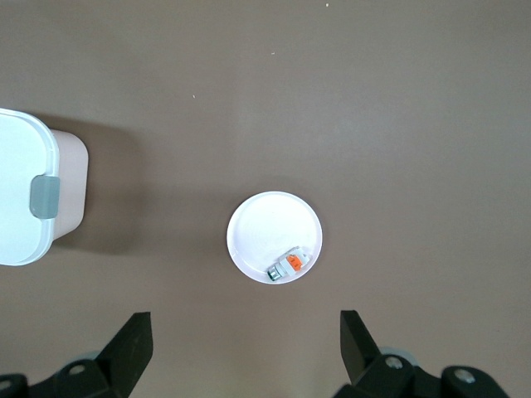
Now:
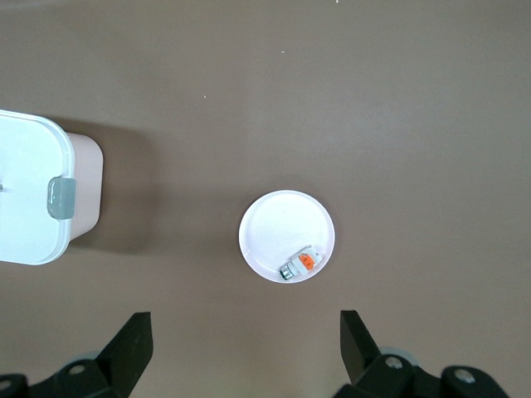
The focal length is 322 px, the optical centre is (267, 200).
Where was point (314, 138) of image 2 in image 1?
[303, 139]
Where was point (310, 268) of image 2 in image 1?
[298, 269]
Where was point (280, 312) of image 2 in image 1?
[267, 313]
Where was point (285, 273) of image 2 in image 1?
[273, 274]
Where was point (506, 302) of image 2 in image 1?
[486, 302]
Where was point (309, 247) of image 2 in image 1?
[297, 248]
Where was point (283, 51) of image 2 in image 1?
[273, 53]
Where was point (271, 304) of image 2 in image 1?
[258, 305]
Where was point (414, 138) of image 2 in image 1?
[400, 141]
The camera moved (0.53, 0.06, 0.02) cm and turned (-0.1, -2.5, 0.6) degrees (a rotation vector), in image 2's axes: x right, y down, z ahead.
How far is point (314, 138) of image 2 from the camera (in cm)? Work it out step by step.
Same point in image 1: (303, 139)
Lens distortion: small
Without the rotation = (303, 139) rotated by (0.1, 2.5, -0.6) degrees = (317, 138)
Parallax in x = 317 - 314 = 3 px, too small to triangulate
Depth by eye ≈ 60.9 cm
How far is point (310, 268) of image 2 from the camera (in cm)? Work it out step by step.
Same point in image 1: (298, 269)
Lens distortion: small
Without the rotation = (298, 269) rotated by (0.1, 2.5, -0.6) degrees = (313, 268)
Parallax in x = 313 - 310 = 3 px, too small to triangulate
Depth by eye ≈ 61.7 cm
